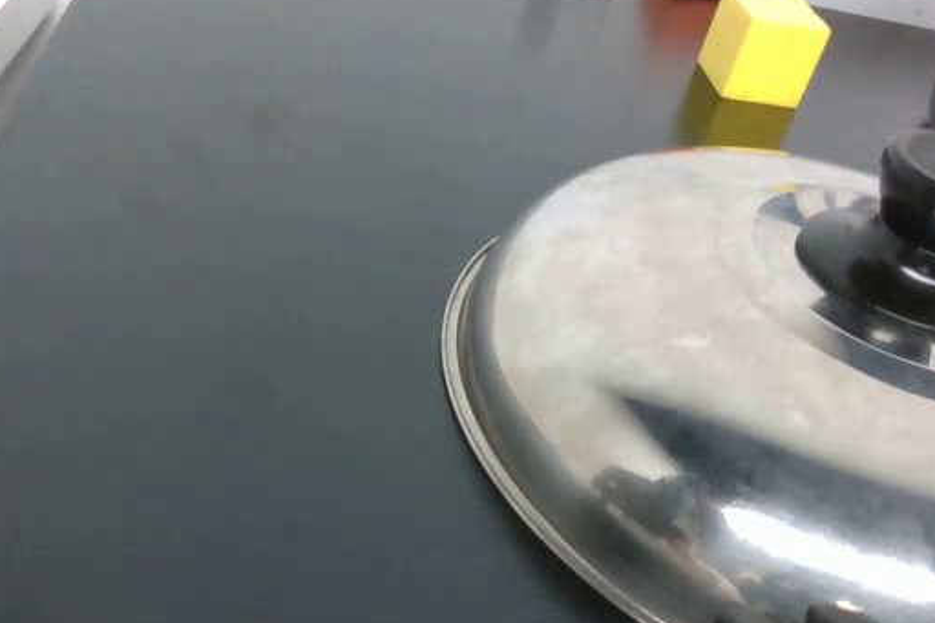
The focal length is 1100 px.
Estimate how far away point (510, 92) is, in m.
0.454
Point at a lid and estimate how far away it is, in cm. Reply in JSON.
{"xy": [702, 349], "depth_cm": 25.4}
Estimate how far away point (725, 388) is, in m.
0.245
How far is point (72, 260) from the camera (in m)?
0.307
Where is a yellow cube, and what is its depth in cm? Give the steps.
Pixel: (766, 41)
Edge pixels: (711, 28), (816, 67)
Span in pixels = sqrt((816 - 711)**2 + (67 - 28)**2) = 112 px
Real span ~ 4.9 cm
Depth = focal length * real span / span in pixels = 1100 * 4.9 / 112 = 48.1 cm
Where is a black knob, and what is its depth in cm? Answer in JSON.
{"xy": [915, 181], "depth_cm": 25.7}
